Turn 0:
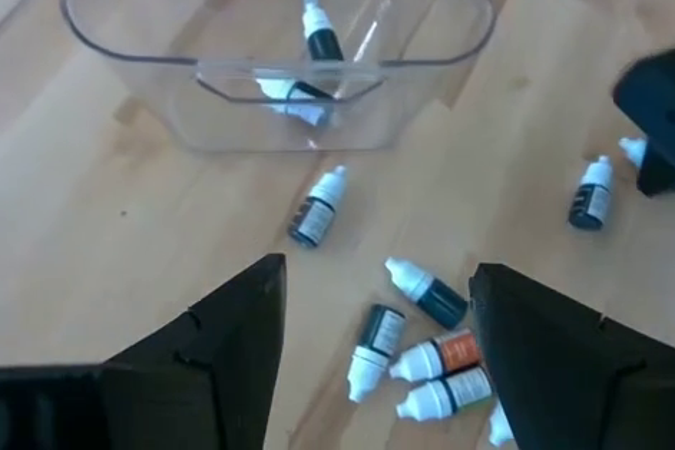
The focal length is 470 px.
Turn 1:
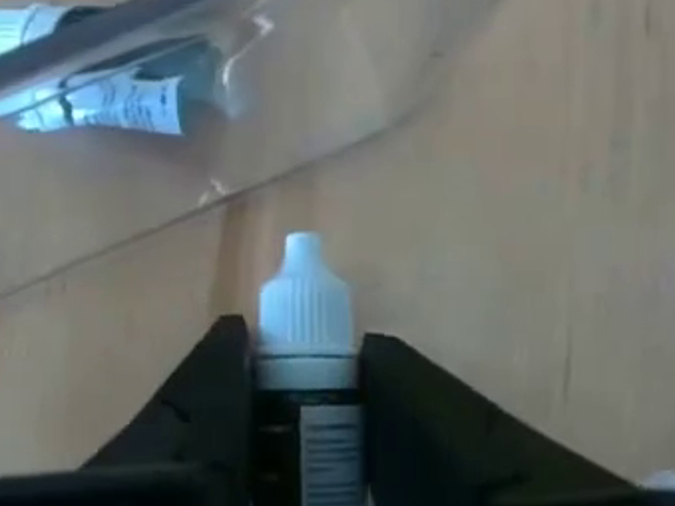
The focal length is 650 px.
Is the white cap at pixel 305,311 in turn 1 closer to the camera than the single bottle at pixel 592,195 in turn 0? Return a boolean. true
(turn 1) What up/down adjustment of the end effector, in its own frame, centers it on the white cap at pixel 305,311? up by 1.4 centimeters
